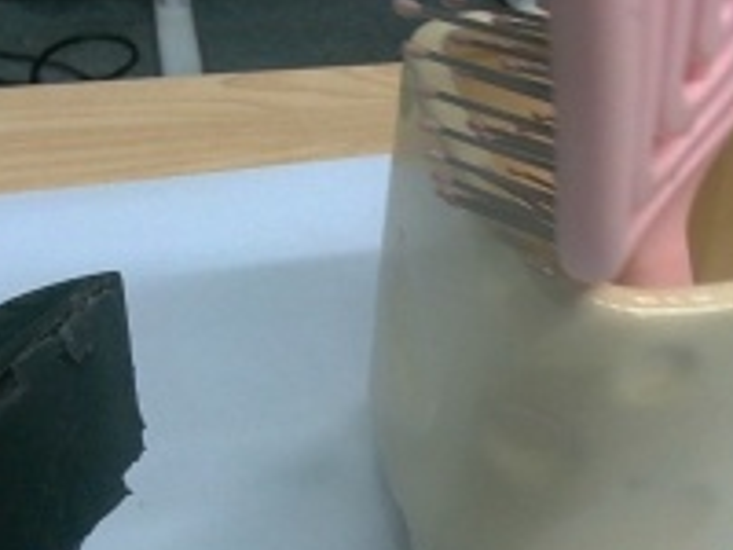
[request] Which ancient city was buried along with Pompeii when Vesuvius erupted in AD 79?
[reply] Herculaneum
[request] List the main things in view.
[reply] Pink brush, cream container, dark rough-edged object, tabletop
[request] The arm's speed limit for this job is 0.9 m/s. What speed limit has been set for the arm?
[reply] 0.9 m/s
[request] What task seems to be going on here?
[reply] Probably putting in or removing a brush
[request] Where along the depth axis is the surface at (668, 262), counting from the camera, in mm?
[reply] About 114 millimeters
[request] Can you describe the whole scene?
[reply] A pink brush with thin bristles rests in a cream-coloured container on a pale surface. A dark object with ragged edges is at the left. Behind them are a light wood-look edge and a dark floor with a black cable.
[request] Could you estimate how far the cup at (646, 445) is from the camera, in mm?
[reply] About 116 millimeters
